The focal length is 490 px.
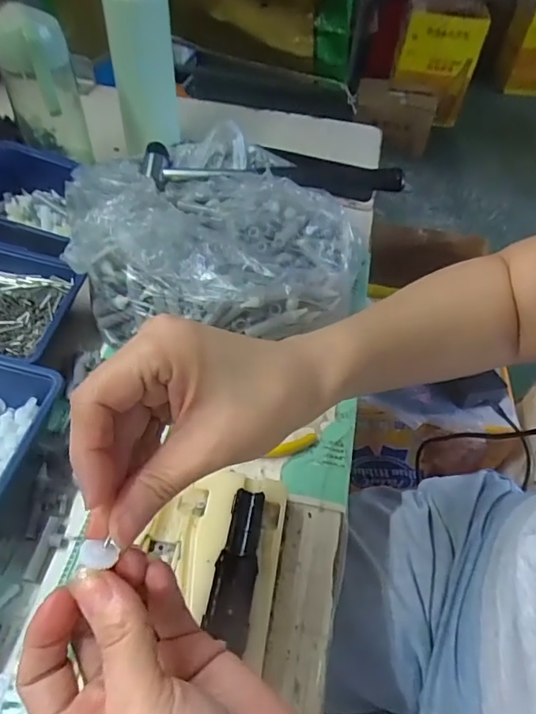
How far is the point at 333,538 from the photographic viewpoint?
1.045 ft

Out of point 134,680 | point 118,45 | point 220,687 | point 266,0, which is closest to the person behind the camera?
point 134,680

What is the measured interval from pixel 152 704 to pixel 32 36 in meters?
0.489

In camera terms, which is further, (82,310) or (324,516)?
(82,310)

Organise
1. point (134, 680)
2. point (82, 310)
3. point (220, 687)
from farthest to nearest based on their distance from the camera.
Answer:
1. point (82, 310)
2. point (220, 687)
3. point (134, 680)

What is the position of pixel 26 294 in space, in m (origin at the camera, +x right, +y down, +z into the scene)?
(-0.195, -0.051, 0.398)

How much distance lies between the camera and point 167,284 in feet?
1.157

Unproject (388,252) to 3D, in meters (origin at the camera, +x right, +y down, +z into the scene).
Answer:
(0.236, -0.205, 0.966)

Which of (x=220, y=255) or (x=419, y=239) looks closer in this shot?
(x=220, y=255)

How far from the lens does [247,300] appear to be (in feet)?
1.152

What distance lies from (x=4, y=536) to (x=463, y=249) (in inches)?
38.41

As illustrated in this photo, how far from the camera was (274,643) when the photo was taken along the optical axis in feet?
0.914

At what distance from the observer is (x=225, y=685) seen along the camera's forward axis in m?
0.186

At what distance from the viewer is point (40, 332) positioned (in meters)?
0.378

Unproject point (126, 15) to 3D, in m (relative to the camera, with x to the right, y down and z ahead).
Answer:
(-0.134, -0.322, 0.466)

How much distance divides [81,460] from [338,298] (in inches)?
9.90

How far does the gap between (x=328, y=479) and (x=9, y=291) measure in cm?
29.2

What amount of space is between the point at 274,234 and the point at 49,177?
25.8 centimetres

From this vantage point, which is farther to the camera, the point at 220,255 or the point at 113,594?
the point at 220,255

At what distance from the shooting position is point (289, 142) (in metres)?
0.723

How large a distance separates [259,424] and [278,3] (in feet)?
2.221

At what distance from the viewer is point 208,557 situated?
0.284 meters

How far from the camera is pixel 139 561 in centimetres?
19.0
